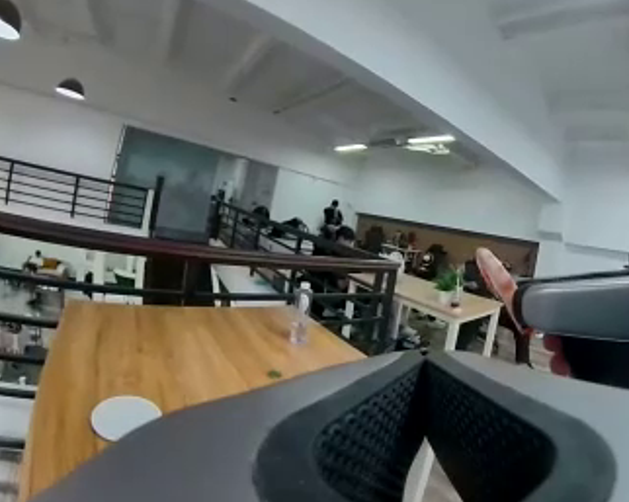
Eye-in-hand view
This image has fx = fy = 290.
Identify the one closer to the camera: the surface at <563, 139> or the long light-brown wooden table located at <178, 364>.
[1] the surface at <563, 139>
[2] the long light-brown wooden table located at <178, 364>
2
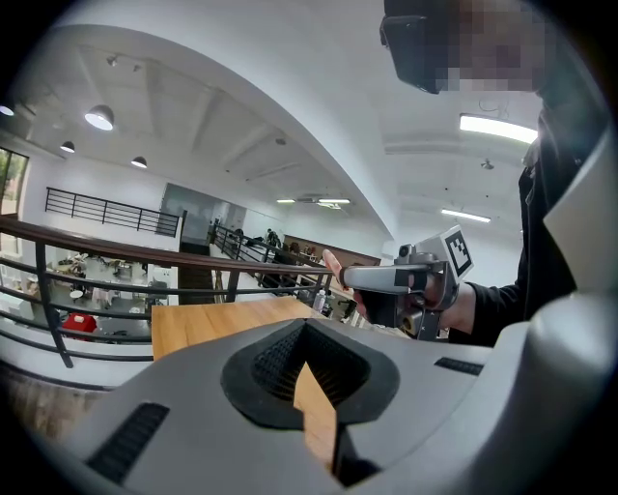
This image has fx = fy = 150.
Identify the one closer to the camera: the surface at <283, 284> or the surface at <349, 189>.
[1] the surface at <283, 284>
[2] the surface at <349, 189>
2
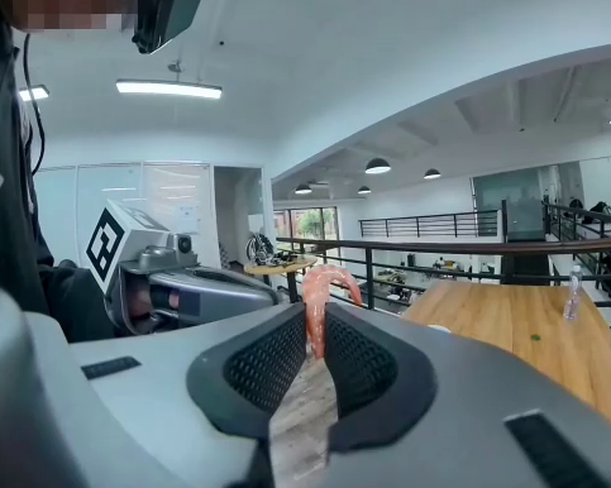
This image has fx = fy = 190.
Identify the one closer to the camera: the surface at <362, 151> or the surface at <254, 76>.
[1] the surface at <362, 151>
[2] the surface at <254, 76>
2
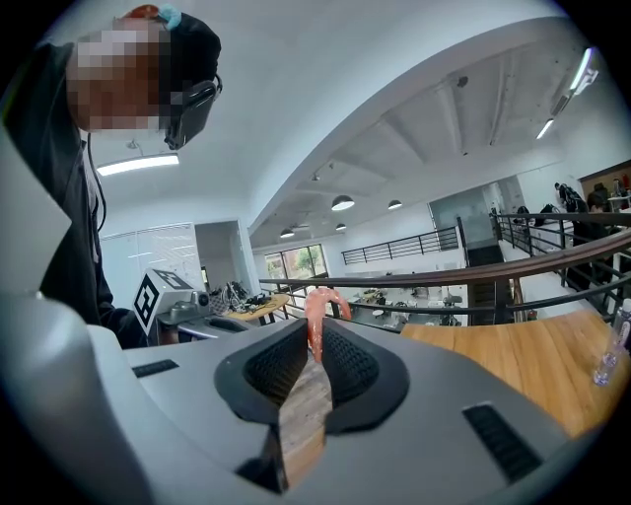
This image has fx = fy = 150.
Identify the one closer to the camera: the surface at <436, 219> or the surface at <272, 198>.
[1] the surface at <436, 219>
[2] the surface at <272, 198>
2
